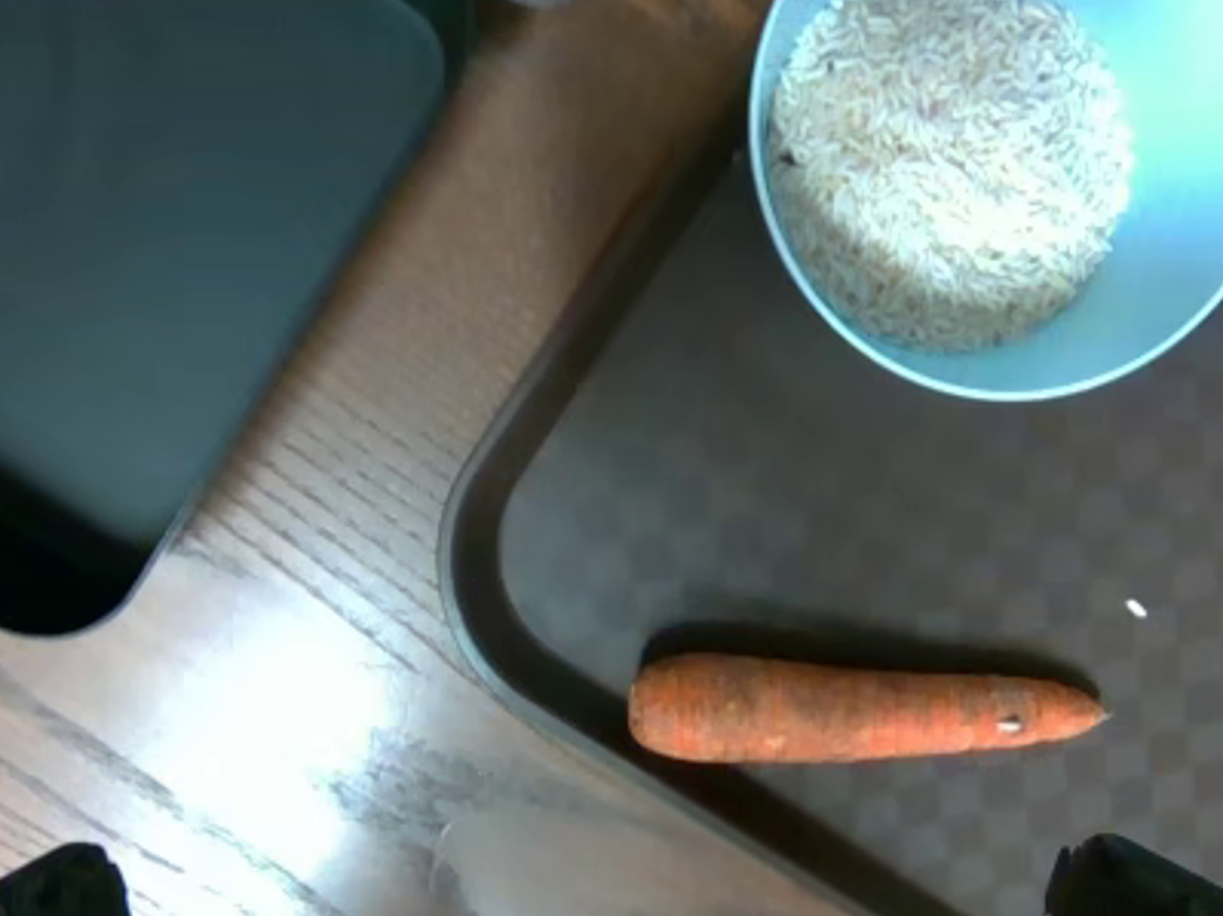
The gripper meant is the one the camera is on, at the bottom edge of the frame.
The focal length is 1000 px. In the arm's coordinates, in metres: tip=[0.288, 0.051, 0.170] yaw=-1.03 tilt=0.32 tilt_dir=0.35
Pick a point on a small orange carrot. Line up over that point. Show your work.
Small orange carrot: at (721, 709)
Spot straight below the gripper: (539, 574)
Error right in the image ~ 0.046 m
Error up in the image ~ -0.030 m
Image right, in the arm's axes = (cos(yaw), sin(yaw)) = (cos(-1.03), sin(-1.03)) = (0.515, -0.857)
Image up, in the arm's axes = (-sin(yaw), cos(yaw)) = (0.857, 0.515)
Move = error right * image right + error up * image up = 0.046 * (0.515, -0.857) + (-0.030) * (0.857, 0.515) = (-0.002, -0.055) m
New position = tip + move = (0.288, 0.051) + (-0.002, -0.055) = (0.286, -0.004) m
Distance to move = sqrt((-0.002)**2 + (-0.055)**2) = 0.055 m
Lined up to begin with (within 0.02 m)? 0.055 >= 0.02, so no
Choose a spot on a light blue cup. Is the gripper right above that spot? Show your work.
Light blue cup: at (1200, 47)
Spot straight below the gripper: (539, 574)
Error right in the image ~ 0.150 m
Error up in the image ~ 0.129 m
Image right, in the arm's axes = (cos(yaw), sin(yaw)) = (cos(-1.03), sin(-1.03)) = (0.515, -0.857)
Image up, in the arm's axes = (-sin(yaw), cos(yaw)) = (0.857, 0.515)
Move = error right * image right + error up * image up = 0.150 * (0.515, -0.857) + 0.129 * (0.857, 0.515) = (0.188, -0.062) m
New position = tip + move = (0.288, 0.051) + (0.188, -0.062) = (0.476, -0.011) m
Distance to move = sqrt(0.188**2 + (-0.062)**2) = 0.198 m
Lined up (within 0.02 m)? 0.198 >= 0.02, so no
